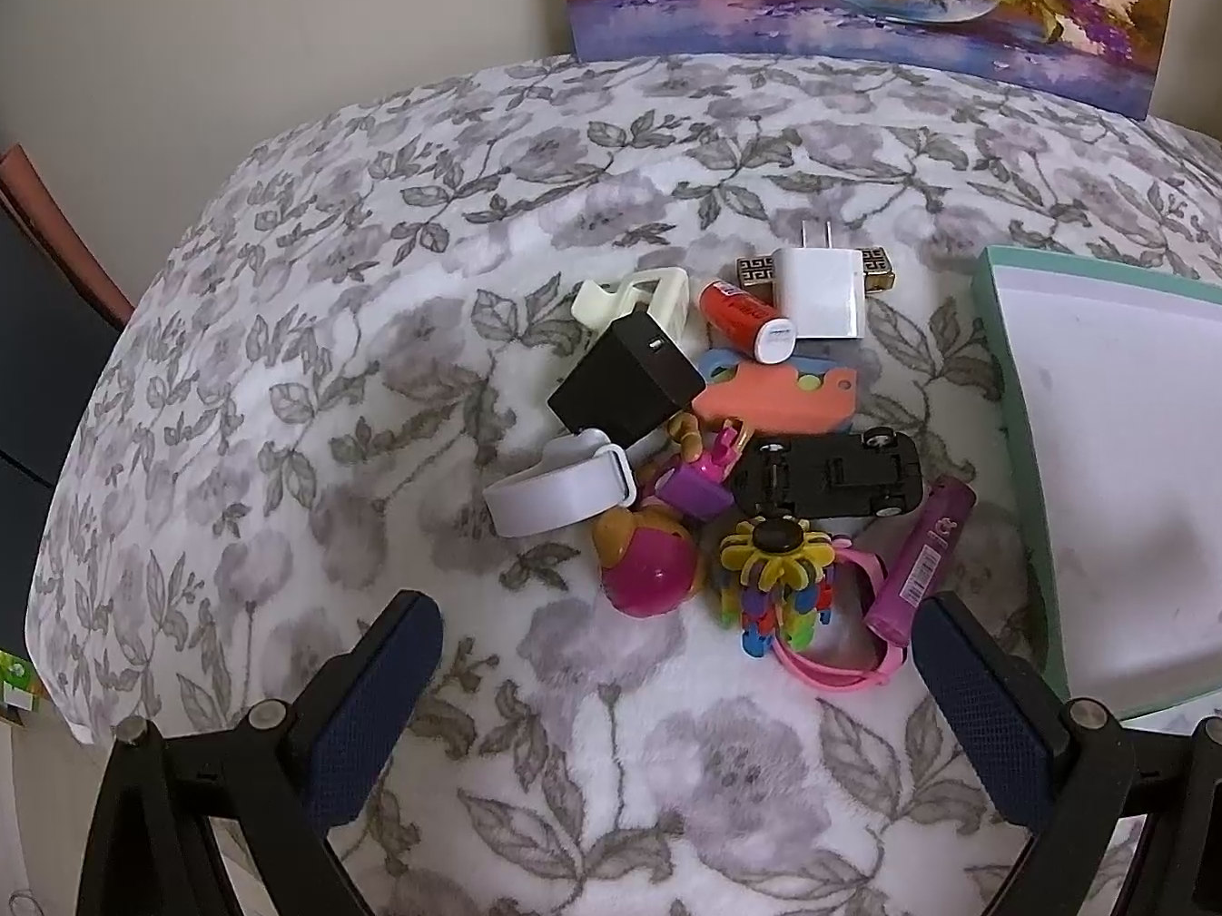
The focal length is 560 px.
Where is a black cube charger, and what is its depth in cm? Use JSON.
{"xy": [625, 379], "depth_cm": 21.1}
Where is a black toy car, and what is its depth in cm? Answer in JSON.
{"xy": [825, 472], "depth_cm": 21.2}
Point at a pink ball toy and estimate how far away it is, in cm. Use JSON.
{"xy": [648, 570], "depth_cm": 19.0}
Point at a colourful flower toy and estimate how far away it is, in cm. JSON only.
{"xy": [775, 575], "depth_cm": 17.1}
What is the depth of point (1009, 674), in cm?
7.4
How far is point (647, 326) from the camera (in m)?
0.224
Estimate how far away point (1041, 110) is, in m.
0.359
